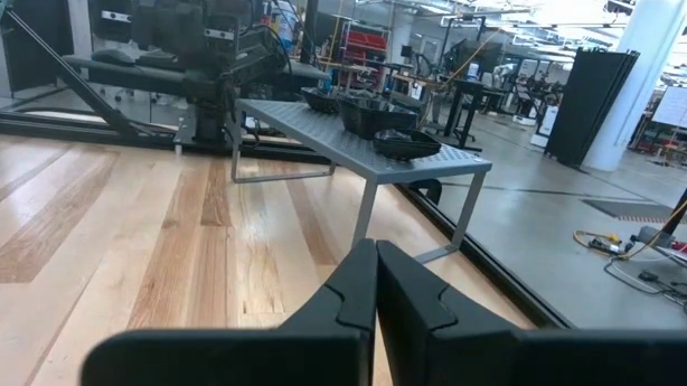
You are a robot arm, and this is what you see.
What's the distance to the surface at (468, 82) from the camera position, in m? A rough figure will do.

3.87 m.

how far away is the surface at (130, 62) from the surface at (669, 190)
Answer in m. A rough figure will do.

5.70 m.

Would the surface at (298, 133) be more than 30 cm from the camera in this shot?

Yep.

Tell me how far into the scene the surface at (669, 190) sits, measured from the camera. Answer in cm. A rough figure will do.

442 cm.

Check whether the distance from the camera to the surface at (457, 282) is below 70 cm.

Yep.

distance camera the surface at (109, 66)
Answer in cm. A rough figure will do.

115 cm.

